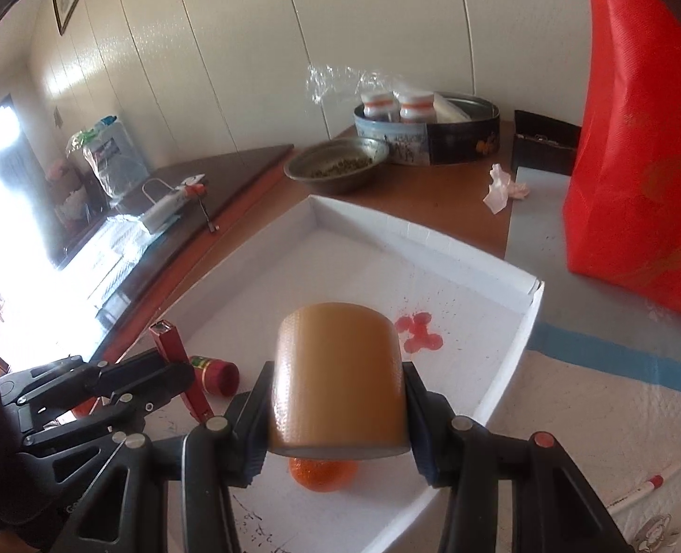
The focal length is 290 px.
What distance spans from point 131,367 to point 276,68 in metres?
0.80

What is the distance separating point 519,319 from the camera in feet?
0.65

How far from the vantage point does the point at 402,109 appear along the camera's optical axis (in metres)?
0.38

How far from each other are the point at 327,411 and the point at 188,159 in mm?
1327

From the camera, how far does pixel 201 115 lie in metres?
0.86

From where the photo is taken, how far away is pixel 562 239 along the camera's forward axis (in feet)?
0.81

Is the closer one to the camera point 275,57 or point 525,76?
point 525,76

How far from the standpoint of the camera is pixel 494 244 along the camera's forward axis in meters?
0.26

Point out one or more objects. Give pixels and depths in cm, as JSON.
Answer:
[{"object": "tan tape roll", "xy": [340, 377], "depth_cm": 8.2}]

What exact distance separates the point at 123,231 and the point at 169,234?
30.4cm

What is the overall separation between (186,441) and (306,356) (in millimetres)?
46

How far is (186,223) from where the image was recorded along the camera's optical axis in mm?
596

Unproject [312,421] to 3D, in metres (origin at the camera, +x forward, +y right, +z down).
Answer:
(0.076, -0.008, 0.041)

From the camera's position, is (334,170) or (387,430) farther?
(334,170)

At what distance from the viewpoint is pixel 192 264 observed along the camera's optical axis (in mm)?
530

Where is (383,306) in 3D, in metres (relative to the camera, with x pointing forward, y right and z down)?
(0.239, 0.036, 0.025)

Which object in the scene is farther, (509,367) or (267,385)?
(509,367)

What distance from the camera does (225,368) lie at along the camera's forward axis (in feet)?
0.65
